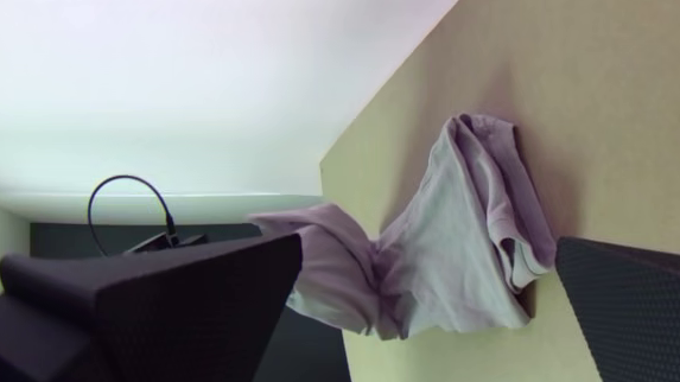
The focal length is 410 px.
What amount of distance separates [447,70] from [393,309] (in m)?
0.31

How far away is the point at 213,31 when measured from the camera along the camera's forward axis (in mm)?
481

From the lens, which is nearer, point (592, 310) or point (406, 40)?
point (592, 310)

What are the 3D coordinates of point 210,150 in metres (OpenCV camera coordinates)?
(-0.298, -0.085, 0.899)

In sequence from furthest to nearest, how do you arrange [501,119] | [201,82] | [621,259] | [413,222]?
[201,82]
[413,222]
[501,119]
[621,259]

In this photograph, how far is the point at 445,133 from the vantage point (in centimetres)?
37.2

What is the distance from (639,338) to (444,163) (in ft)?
1.09

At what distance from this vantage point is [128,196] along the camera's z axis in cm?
127.6

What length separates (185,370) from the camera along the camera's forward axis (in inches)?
2.65

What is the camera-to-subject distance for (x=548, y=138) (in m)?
0.30

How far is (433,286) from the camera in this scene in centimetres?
43.8

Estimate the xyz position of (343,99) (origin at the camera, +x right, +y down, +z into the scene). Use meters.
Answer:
(0.004, -0.158, 0.695)

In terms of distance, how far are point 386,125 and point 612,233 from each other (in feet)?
1.37

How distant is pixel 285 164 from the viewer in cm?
104.6

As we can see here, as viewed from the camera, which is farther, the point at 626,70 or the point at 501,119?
the point at 501,119

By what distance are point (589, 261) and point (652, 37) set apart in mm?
212

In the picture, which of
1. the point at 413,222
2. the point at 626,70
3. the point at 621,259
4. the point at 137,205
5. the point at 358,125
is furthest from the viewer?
the point at 137,205

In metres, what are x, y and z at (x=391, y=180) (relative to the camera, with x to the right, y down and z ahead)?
(0.076, -0.015, 0.609)

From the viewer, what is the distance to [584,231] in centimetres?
26.7

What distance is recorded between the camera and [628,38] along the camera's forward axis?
0.21 metres

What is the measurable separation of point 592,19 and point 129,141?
34.36 inches

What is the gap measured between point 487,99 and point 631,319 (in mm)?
344

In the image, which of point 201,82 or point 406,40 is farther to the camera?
point 201,82
